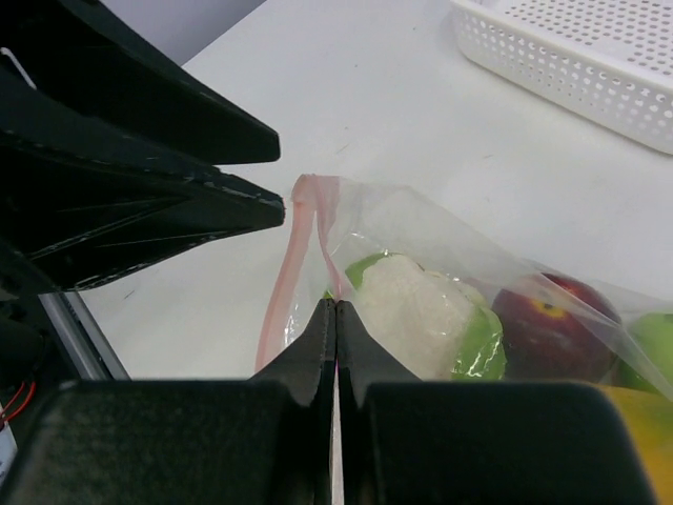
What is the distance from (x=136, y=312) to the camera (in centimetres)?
41.7

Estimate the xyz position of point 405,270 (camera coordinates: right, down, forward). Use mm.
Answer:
(40, 9, 257)

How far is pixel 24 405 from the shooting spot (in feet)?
1.27

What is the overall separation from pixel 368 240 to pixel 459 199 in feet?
0.31

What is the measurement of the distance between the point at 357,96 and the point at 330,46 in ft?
0.37

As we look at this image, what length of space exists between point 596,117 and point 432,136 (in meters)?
0.15

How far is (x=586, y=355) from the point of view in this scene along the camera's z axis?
251 millimetres

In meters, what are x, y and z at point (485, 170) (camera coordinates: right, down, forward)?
(0.141, -0.084, 0.400)

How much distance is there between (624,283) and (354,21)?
1.551 ft

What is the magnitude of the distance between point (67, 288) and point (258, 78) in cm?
49.1

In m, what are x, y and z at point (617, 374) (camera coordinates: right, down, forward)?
(0.171, 0.072, 0.251)

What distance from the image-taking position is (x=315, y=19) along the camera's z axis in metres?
0.59

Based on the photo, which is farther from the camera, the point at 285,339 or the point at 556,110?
the point at 556,110

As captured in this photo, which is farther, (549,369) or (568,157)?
(568,157)

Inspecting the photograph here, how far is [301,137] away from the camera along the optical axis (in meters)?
0.48

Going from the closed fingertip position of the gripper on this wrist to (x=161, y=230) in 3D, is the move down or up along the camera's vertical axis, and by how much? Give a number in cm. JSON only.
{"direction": "up", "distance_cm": 2.8}

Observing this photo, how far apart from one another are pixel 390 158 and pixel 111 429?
1.399ft

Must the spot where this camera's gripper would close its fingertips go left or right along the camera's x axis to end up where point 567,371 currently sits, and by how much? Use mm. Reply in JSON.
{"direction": "right", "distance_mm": 140}

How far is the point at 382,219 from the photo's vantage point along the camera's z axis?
1.316 feet

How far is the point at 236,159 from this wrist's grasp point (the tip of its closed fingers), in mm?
76

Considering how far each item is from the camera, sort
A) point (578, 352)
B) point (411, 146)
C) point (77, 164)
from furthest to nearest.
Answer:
1. point (411, 146)
2. point (578, 352)
3. point (77, 164)

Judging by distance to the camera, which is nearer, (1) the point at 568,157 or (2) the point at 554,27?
(1) the point at 568,157

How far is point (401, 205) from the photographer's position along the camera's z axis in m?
0.40

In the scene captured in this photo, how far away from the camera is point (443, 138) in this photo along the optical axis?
16.99 inches

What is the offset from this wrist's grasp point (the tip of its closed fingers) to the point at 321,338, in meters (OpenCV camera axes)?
(-0.003, 0.001, -0.044)

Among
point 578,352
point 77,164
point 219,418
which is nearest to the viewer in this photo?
point 219,418

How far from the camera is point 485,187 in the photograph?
0.39 metres
